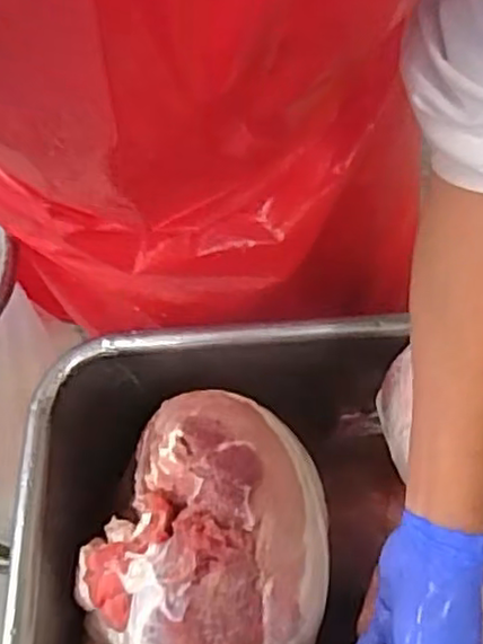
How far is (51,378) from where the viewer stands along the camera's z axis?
68.5cm

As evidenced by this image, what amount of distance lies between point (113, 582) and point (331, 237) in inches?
14.10

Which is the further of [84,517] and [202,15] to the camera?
[84,517]

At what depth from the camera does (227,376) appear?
83.5 cm

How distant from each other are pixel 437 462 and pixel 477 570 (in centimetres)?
7.6

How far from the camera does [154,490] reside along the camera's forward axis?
0.63 meters

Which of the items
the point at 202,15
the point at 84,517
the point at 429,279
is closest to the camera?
the point at 202,15

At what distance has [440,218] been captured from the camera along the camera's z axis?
0.43 metres

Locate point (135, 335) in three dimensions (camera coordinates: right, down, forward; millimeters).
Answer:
(-93, 12, 686)

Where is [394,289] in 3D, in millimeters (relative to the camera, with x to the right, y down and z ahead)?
(176, -38, 832)

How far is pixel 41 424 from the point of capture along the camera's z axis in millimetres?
673

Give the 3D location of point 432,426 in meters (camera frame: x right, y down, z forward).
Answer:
(0.118, 0.065, 0.443)

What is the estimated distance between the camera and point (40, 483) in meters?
0.66

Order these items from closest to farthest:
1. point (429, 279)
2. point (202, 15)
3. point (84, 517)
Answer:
point (202, 15) < point (429, 279) < point (84, 517)

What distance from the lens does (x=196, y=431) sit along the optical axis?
61.1 cm

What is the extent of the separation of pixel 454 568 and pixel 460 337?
146 mm

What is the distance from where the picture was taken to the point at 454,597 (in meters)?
0.45

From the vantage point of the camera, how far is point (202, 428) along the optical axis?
615mm

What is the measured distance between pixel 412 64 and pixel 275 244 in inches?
10.28

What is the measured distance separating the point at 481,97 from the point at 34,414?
1.586ft

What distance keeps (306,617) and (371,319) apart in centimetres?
26.0

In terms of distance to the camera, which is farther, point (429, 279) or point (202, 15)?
point (429, 279)
